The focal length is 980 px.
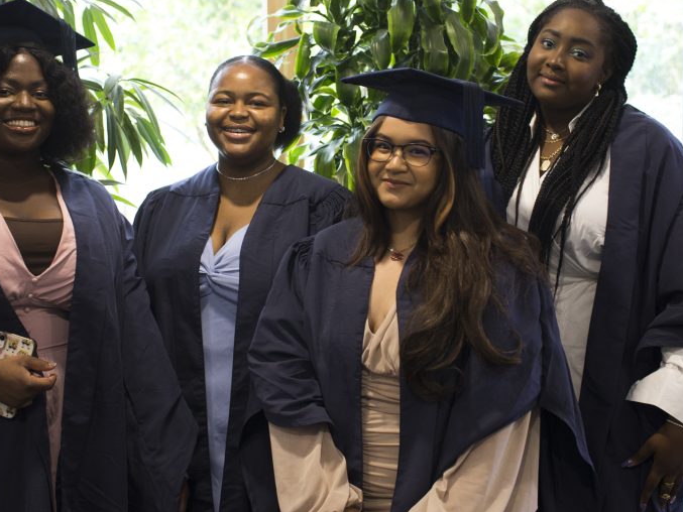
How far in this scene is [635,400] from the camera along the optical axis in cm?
205

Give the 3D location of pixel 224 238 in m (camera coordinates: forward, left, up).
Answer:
(2.34, 0.28, 0.04)

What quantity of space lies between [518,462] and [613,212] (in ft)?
1.91

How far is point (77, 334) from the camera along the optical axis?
208cm

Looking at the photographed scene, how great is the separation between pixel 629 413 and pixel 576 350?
0.17m

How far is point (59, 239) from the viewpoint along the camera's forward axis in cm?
210

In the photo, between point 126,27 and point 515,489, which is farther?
point 126,27

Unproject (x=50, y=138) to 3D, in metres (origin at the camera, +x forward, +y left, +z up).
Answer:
(2.21, 0.67, 0.27)

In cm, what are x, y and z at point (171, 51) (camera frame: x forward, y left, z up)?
(373, 66, 79)

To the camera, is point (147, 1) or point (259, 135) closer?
point (259, 135)

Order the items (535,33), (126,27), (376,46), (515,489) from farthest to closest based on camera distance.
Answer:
1. (126,27)
2. (376,46)
3. (535,33)
4. (515,489)

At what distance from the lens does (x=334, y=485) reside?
1.84 meters

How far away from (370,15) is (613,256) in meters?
1.15

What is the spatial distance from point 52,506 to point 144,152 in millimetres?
1430

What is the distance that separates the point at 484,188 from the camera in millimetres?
2201

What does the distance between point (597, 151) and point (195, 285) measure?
3.12 feet

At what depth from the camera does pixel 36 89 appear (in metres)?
2.10

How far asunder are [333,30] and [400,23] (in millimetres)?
231

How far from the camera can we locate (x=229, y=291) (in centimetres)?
226

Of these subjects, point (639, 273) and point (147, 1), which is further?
point (147, 1)

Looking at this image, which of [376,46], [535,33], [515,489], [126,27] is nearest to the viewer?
[515,489]

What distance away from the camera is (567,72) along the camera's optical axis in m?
2.15

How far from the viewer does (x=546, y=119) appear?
2.27 meters
